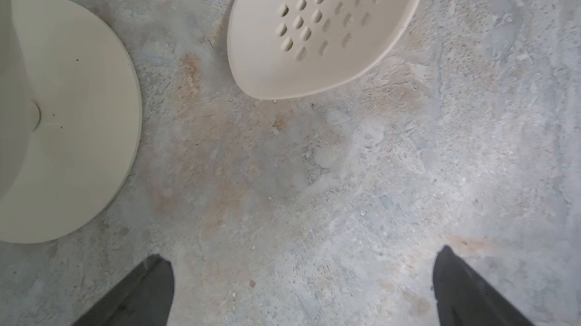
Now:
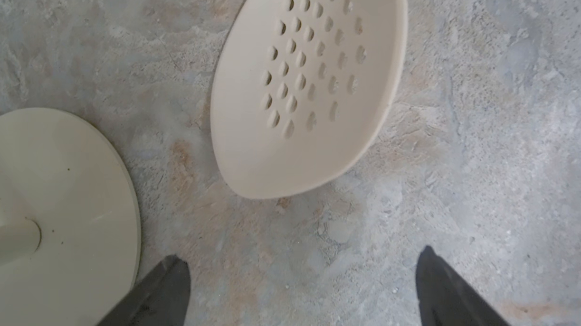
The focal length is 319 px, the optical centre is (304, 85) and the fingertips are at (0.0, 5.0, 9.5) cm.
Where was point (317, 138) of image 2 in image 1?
[327, 62]
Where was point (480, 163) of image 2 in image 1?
[453, 119]
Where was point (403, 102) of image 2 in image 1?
[398, 57]
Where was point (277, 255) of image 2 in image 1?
[265, 169]
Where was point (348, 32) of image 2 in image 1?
out of view
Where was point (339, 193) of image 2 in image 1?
[329, 125]
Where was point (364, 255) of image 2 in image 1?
[342, 180]
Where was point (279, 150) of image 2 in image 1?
[290, 68]
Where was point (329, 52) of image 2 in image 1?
out of view
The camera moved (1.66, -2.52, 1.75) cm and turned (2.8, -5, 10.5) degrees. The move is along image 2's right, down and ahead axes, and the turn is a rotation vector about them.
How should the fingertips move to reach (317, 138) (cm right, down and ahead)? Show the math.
In image 1: (327, 62)
Lens distortion: small, but non-square pixels can throw off triangulation
Estimated depth: about 13.6 cm
Right of the camera: about 0.6 cm
Down from the camera: about 2.1 cm
From the fingertips = (right, down, depth) - fingertips = (0.6, 2.1, 13.6) - (0.0, 5.0, 9.5) = (0.6, -2.9, 4.1) cm
Between the fingers? no
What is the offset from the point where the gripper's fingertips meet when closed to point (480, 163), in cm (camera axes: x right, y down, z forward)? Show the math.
In image 1: (453, 119)
Lens distortion: small
Without the rotation = (453, 119) rotated by (-2.8, 5, -10.5) degrees = (495, 105)
Shift in y = 105 - 163 = -58 px
Pixels from centre = 105 - 85 = 20 px
Depth = (focal length * move down - pixels from centre * move ahead) / shift = (319 * (-2.52) - 20 * 1.75) / (-58) = (-803.88 - 35) / (-58) = -838.88 / (-58) = 14.5 cm
Right of the camera: about 8.0 cm
Down from the camera: about 3.3 cm
From the fingertips = (right, down, depth) - fingertips = (8.0, 3.3, 14.5) - (0.0, 5.0, 9.5) = (8.0, -1.7, 5.0) cm
Between the fingers? no
